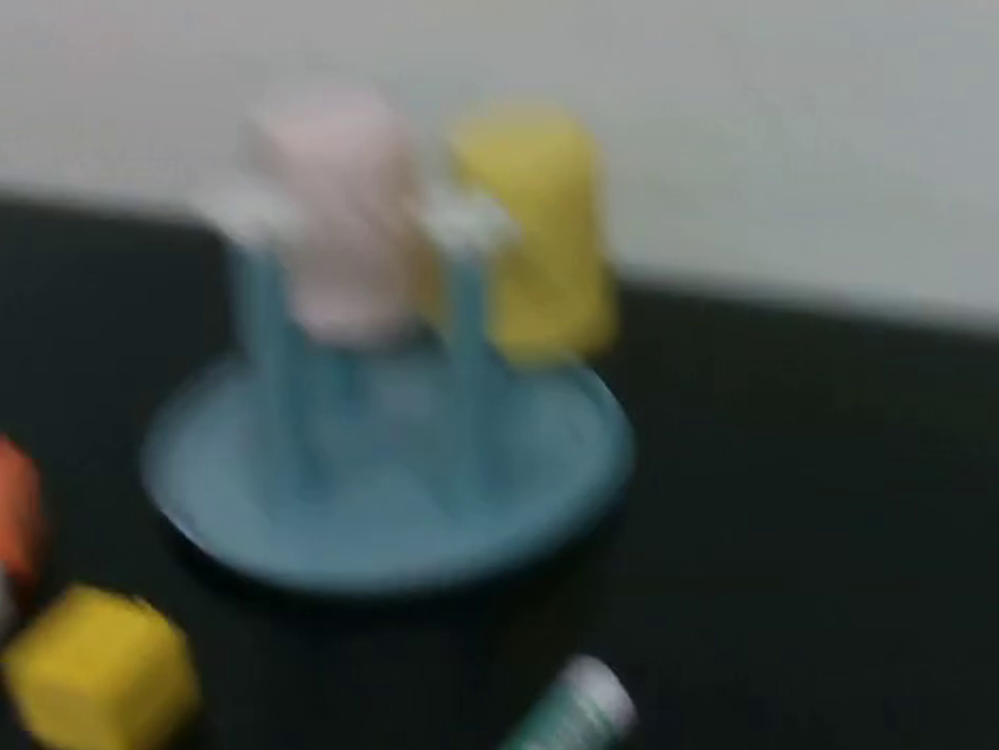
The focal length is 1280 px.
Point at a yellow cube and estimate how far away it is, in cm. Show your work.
Position in the image: (99, 670)
Edge pixels: (41, 742), (165, 618)
Size in the image = √((165 − 41)² + (742 − 618)²) = 175 px
Physical size ≈ 4.9 cm
Depth = focal length × physical size / size in the image = 1280 × 4.9 / 175 = 35.8 cm
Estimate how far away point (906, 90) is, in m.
0.559
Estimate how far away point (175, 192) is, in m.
0.686
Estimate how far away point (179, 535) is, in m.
0.453
